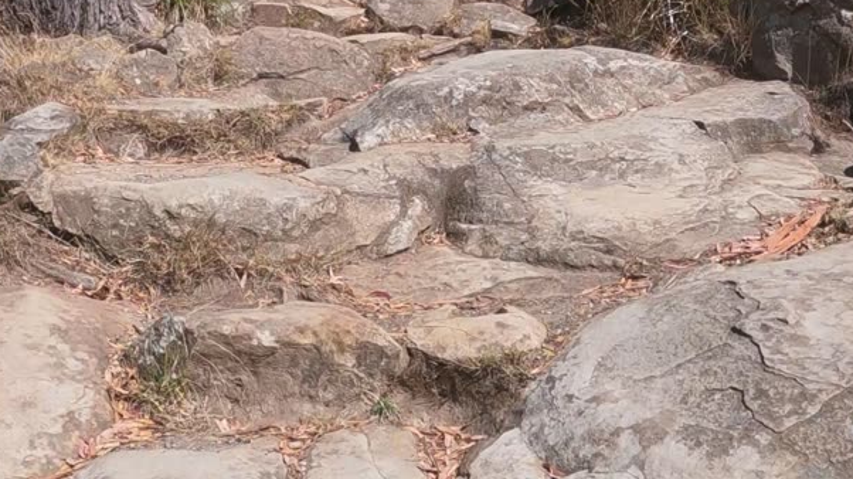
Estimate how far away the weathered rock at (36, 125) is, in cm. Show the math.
Opposite edges: (1, 136), (66, 105)
Actual size ~ 31.8 cm
Size in the image = sqrt((66 - 1)**2 + (136 - 105)**2) = 72 px
Focal length ~ 1390 px
Depth = focal length * actual size / size in the image = 1390 * 31.8 / 72 = 613.9 cm
